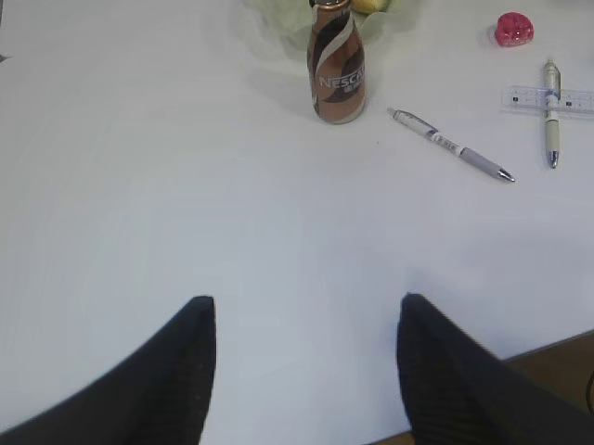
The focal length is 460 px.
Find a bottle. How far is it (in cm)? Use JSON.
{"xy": [335, 50], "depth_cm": 42.2}
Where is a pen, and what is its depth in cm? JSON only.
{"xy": [401, 116], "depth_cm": 48.6}
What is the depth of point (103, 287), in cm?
43.6
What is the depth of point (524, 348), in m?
0.36
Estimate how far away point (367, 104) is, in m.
0.51
